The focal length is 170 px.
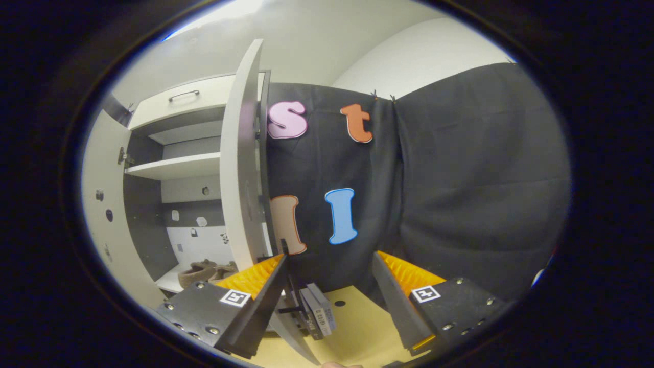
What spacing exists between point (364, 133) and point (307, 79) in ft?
7.589

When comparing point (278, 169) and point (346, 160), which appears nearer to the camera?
point (278, 169)

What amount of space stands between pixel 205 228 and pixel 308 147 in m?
0.618

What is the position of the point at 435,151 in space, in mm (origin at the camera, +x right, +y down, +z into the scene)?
(563, -215, 702)

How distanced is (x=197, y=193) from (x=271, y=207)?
1.125 ft

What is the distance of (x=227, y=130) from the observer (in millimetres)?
119

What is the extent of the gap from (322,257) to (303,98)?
0.938 meters

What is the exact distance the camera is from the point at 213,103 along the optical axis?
31.9 cm

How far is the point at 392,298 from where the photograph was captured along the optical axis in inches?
3.06

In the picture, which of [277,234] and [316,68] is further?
[316,68]

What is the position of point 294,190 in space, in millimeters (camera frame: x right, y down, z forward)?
(-139, 16, 700)

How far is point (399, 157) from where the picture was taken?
0.900 m

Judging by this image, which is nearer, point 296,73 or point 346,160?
point 346,160

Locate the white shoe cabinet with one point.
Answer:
(173, 166)

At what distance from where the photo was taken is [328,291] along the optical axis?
74.6cm

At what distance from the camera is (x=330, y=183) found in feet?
2.496

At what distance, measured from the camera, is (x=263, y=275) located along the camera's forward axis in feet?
0.335

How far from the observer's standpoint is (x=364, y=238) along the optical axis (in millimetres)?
811
